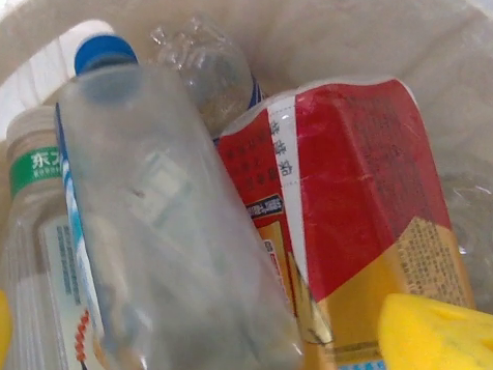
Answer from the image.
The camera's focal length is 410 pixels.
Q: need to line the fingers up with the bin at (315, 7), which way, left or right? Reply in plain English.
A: Right.
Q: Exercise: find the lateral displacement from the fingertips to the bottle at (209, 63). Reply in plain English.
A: Maybe 0.7 cm to the right.
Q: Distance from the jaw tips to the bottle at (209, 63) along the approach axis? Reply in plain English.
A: Still 14.9 cm.
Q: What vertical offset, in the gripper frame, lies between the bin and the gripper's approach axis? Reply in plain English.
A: Moving 5.4 cm up aligns it.
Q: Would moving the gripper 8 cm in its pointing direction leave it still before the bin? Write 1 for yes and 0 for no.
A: 1
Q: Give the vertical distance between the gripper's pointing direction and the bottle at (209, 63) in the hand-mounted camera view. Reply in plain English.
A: 2.6 cm up relative to the gripper axis.
